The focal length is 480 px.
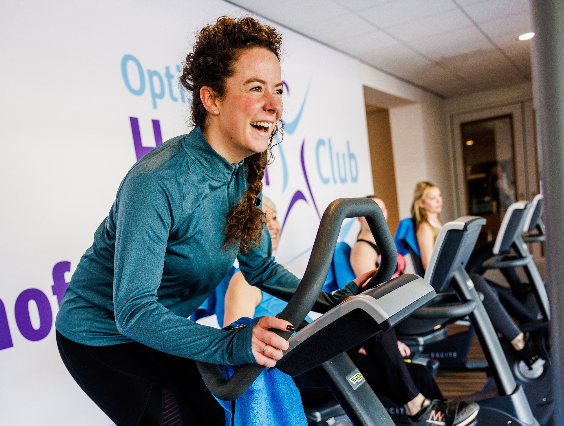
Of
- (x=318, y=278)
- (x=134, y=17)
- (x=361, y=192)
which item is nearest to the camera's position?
(x=318, y=278)

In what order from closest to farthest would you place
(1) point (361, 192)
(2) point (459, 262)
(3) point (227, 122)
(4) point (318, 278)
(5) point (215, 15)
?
(4) point (318, 278)
(3) point (227, 122)
(2) point (459, 262)
(5) point (215, 15)
(1) point (361, 192)

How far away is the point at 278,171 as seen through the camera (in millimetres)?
3818

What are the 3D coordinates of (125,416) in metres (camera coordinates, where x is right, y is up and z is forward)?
(-0.38, -0.49, 1.17)

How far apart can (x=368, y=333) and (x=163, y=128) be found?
7.76 ft

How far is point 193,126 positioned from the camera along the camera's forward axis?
1273mm

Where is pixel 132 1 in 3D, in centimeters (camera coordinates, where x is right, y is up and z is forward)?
(-87, 123, 278)

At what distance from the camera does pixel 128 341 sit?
1.25m

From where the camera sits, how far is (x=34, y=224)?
2.21m

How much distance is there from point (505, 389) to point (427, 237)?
1.66 meters

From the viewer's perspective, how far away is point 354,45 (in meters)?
4.74

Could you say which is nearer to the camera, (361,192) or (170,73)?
(170,73)

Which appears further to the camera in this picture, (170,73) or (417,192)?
(417,192)

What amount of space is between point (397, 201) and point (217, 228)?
6.56 metres

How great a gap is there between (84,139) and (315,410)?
5.67ft

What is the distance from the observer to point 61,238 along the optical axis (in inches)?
91.8

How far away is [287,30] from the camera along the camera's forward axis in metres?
4.13

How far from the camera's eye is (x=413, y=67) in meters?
5.77

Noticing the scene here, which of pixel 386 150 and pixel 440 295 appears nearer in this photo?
pixel 440 295

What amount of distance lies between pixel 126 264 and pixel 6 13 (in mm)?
1870

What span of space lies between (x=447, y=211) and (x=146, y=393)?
7.05m

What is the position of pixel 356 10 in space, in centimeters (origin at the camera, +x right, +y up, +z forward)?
(60, 162, 383)

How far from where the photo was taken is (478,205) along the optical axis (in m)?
7.75
